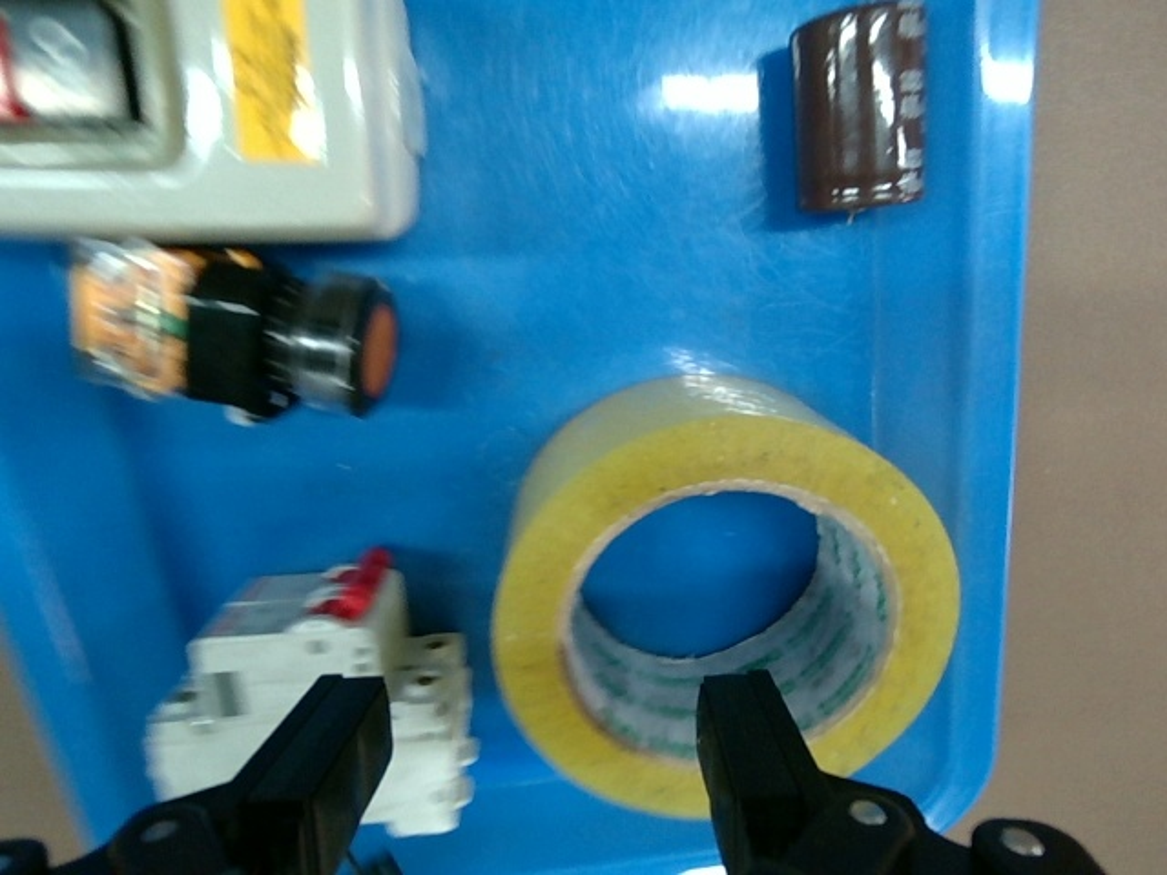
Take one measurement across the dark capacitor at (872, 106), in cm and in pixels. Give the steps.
Actual span ≈ 2.8 cm
Edges: (795, 106), (923, 106)
Span in the image = 923 - 795 = 128 px
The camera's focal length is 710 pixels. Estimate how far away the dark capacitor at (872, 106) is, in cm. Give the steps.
Distance = focal length * actual span / span in the image = 710 * 2.8 / 128 = 15.5 cm
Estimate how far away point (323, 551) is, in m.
0.210
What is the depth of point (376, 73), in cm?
13.6
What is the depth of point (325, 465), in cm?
20.3
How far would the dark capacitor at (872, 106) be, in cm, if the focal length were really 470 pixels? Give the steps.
Distance = focal length * actual span / span in the image = 470 * 2.8 / 128 = 10.3 cm
